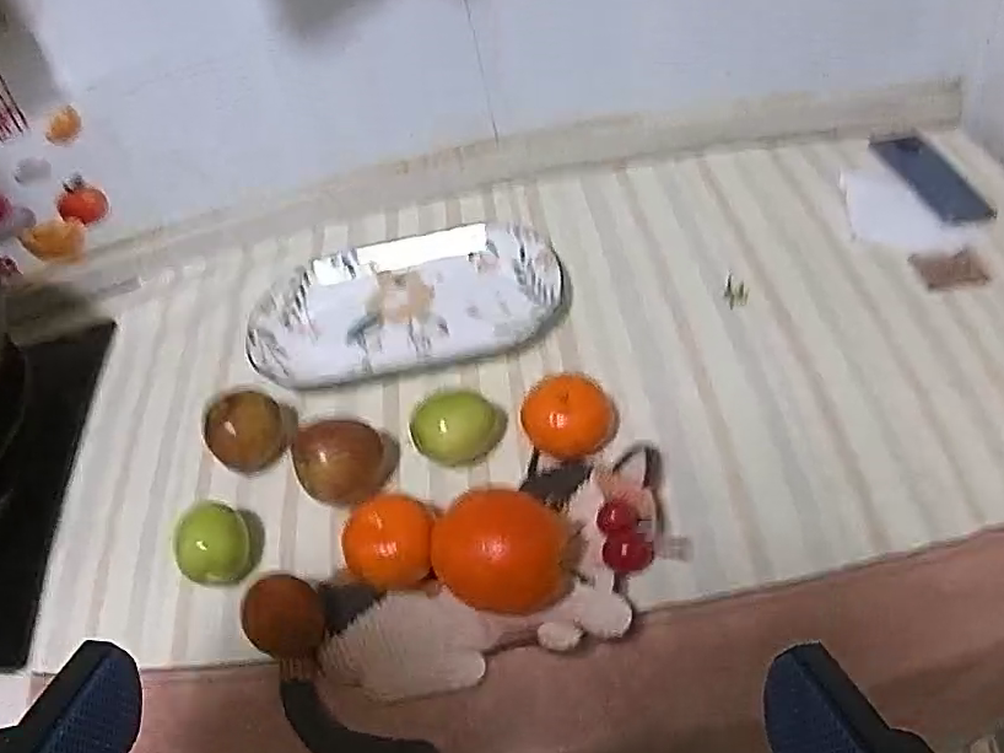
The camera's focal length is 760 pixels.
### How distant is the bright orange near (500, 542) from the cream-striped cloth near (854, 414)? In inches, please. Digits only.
11.3

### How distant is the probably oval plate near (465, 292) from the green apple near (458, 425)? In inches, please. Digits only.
6.9

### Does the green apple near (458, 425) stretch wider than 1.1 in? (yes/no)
Yes.

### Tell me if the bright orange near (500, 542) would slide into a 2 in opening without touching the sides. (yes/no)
No.

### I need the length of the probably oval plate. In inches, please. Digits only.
11.1

